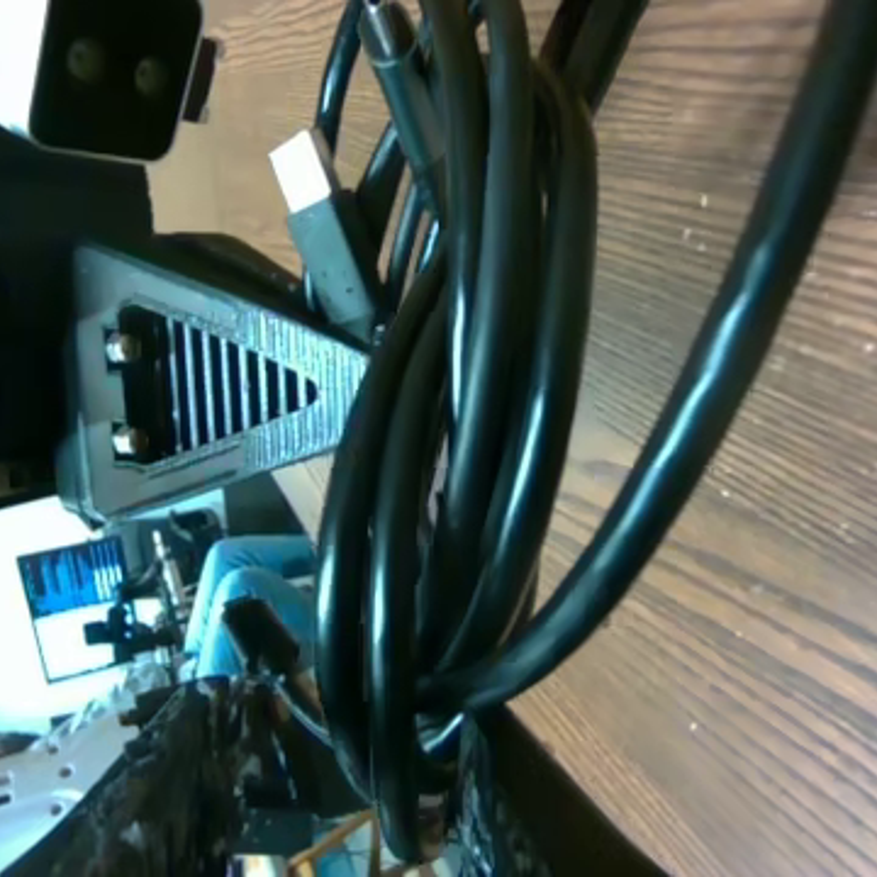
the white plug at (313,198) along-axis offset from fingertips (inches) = 3.5
